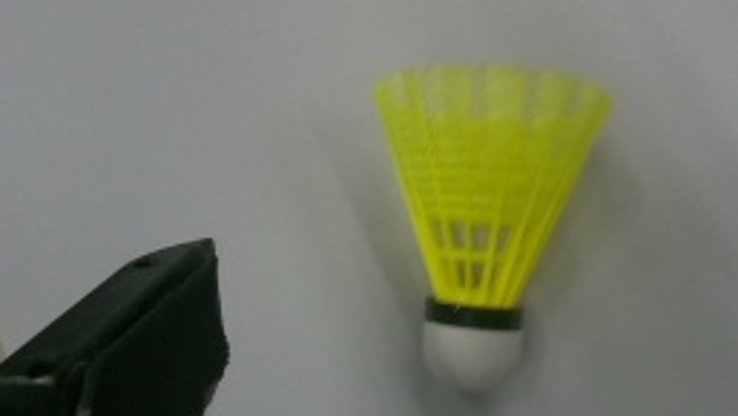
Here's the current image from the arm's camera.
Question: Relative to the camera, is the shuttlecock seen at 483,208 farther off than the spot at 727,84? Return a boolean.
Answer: false

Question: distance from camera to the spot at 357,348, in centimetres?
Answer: 18.6 cm or so.

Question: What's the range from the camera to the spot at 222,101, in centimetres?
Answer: Around 22.0 cm.

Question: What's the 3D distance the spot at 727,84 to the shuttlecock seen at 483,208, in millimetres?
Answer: Around 107 mm.

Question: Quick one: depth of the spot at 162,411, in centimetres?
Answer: 7.9 cm or so.

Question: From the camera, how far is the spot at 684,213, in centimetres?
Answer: Its depth is about 18.5 cm.

